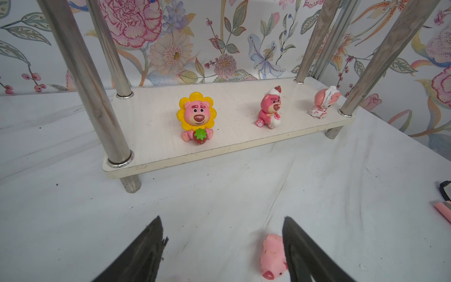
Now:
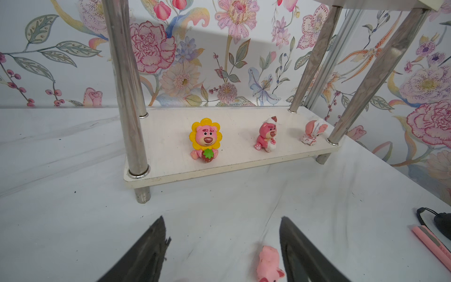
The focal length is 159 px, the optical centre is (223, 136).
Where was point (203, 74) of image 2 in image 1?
[196, 45]
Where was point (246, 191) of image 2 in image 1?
[248, 174]
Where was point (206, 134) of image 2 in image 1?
[196, 111]
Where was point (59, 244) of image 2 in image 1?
[39, 243]
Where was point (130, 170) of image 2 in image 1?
[109, 159]
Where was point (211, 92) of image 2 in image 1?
[207, 66]
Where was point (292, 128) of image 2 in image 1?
[299, 100]
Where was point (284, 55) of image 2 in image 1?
[288, 16]
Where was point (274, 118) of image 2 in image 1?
[278, 88]
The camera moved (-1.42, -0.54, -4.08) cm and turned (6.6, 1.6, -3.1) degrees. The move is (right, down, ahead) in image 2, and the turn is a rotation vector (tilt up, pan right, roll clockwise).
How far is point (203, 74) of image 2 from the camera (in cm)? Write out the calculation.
Same point in image 1: (196, 45)
Lens distortion: small, but non-square pixels can throw off triangulation
Depth by eye: about 57.8 cm
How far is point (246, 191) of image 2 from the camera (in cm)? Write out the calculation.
Same point in image 1: (248, 174)
Lens distortion: small
Corrected for the turn = (248, 174) rotated by (-6.6, -1.6, 3.1) degrees = (242, 195)
Parallax in x = 242 - 246 = -4 px, too small to triangulate
Depth by eye: about 33.1 cm
